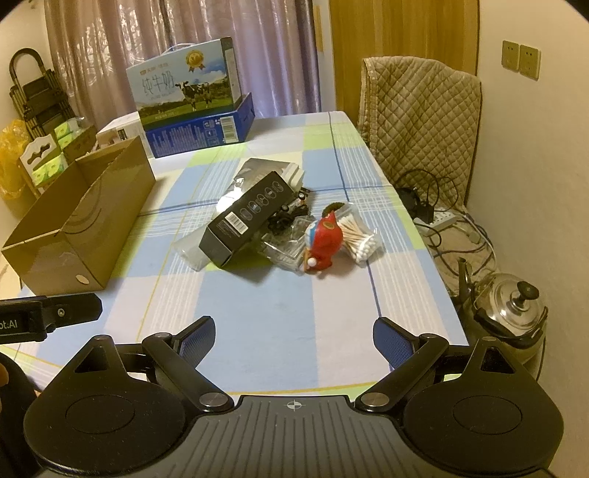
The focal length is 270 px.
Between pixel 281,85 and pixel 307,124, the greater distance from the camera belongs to pixel 281,85.
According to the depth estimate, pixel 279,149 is 62.1 centimeters from the camera.
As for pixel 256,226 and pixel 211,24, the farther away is pixel 211,24.
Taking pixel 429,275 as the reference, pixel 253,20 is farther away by 79.5 centimeters.
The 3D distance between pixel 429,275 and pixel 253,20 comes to 160.7 centimeters.
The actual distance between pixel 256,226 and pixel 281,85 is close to 144.6 centimeters.
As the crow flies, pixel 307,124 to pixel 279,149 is 17.5 centimeters.
